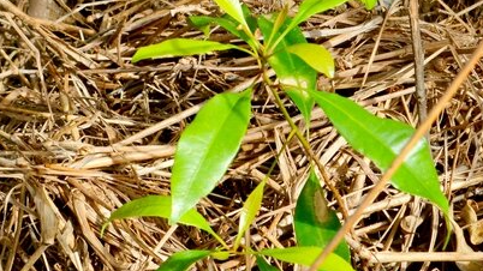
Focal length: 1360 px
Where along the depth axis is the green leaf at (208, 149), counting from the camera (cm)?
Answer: ~98 cm
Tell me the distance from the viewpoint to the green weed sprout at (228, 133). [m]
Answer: ~1.00 m
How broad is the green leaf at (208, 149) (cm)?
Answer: ~4 cm
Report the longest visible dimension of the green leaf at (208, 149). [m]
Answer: ~0.11 m
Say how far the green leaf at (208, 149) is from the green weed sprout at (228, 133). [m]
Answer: ~0.02 m
